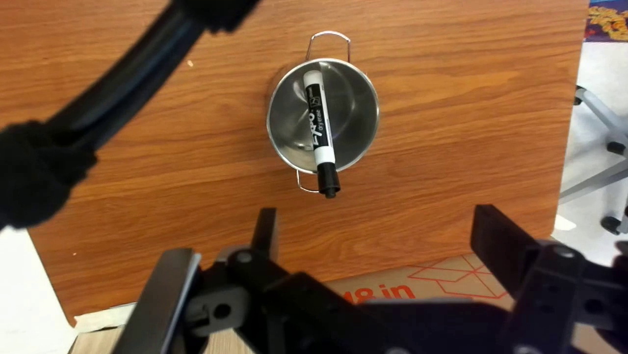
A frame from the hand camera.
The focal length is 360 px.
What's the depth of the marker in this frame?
12.8 inches.
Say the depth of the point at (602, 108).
45.9 inches.
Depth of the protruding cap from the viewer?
12.1 inches.
